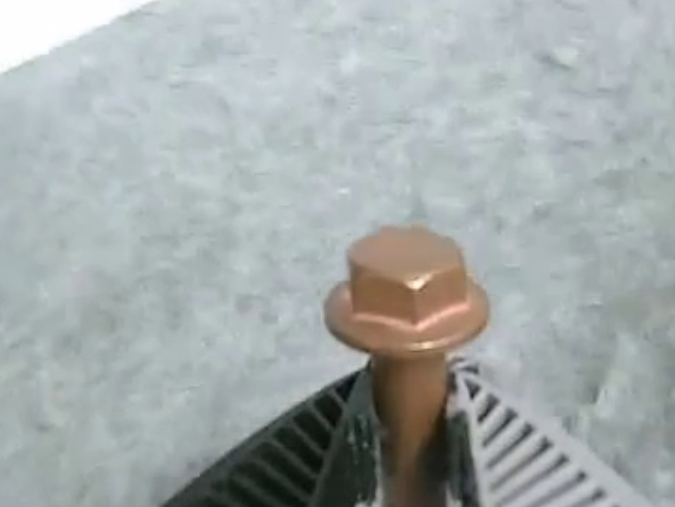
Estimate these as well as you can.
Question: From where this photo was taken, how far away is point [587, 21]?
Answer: 32.1 centimetres or so.

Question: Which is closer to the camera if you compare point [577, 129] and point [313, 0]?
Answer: Point [577, 129] is closer.

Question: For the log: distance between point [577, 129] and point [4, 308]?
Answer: Approximately 22.0 centimetres.

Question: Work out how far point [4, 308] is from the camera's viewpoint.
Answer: 32.9 centimetres.

